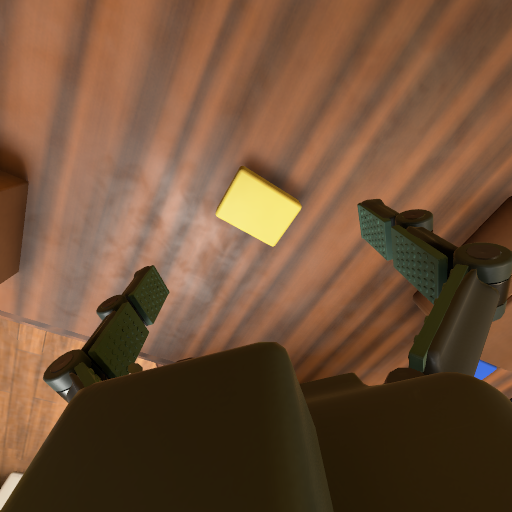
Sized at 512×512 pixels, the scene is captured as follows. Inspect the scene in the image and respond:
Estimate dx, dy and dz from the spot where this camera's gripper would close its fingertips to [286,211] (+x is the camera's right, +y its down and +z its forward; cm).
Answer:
(3.4, -4.6, 11.1)

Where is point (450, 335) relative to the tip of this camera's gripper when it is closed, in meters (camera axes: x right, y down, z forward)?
(0.053, 0.025, -0.102)

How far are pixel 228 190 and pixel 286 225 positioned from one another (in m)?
0.075

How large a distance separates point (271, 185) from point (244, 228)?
56mm

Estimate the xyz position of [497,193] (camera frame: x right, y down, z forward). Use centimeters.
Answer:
(29.2, -7.5, 30.9)

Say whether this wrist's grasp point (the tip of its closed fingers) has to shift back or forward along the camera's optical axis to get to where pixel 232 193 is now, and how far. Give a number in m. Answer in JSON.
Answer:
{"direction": "forward", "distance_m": 0.099}

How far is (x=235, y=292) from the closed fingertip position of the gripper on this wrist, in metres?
0.201

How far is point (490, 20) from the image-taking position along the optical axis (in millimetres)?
231

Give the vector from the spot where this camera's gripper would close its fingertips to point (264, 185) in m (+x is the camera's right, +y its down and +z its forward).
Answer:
(0.009, -0.071, 0.097)

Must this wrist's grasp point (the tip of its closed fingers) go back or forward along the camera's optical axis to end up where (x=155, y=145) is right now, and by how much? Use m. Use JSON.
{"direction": "forward", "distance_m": 0.097}

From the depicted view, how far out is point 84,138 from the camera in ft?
0.865

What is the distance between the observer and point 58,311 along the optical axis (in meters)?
0.367

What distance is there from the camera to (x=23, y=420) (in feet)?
5.577

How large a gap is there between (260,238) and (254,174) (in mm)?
71

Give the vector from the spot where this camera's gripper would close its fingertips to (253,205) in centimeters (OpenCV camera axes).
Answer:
(-0.3, -5.2, 10.6)

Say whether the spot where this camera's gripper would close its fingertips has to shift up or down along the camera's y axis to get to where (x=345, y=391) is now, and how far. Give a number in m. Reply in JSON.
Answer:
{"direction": "down", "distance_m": 0.029}

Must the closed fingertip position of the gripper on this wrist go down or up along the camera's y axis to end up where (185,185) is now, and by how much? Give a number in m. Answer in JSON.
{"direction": "up", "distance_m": 0.076}

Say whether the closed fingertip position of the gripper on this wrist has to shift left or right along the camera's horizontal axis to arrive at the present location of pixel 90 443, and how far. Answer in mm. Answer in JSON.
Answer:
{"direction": "left", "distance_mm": 18}

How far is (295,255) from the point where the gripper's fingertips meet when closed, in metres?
0.175

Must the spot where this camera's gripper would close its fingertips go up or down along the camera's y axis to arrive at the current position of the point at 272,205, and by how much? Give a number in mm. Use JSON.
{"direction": "up", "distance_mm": 52}
